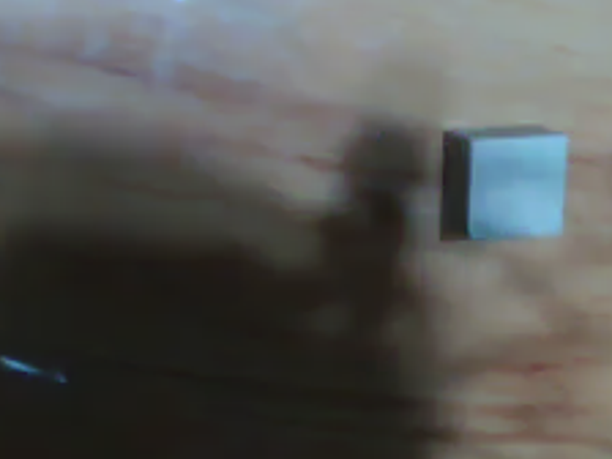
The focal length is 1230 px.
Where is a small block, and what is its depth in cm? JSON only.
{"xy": [504, 173], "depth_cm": 37.6}
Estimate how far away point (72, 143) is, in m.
0.393
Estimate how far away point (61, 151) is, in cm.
39.3
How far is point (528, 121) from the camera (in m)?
0.399
